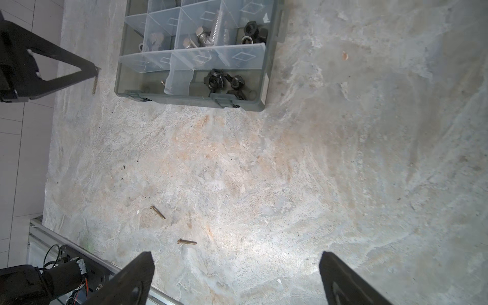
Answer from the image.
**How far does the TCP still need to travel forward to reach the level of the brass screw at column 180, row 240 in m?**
0.166 m.

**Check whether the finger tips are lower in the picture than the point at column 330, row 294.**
No.

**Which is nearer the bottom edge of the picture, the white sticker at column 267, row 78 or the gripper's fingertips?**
The gripper's fingertips.

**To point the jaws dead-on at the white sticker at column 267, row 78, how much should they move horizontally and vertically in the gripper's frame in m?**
Right 0.046 m / up 0.080 m.

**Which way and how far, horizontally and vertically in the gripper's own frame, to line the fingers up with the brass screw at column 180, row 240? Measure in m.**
Left 0.100 m / down 0.177 m.

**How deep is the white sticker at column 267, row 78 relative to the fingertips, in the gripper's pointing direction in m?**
0.195 m.

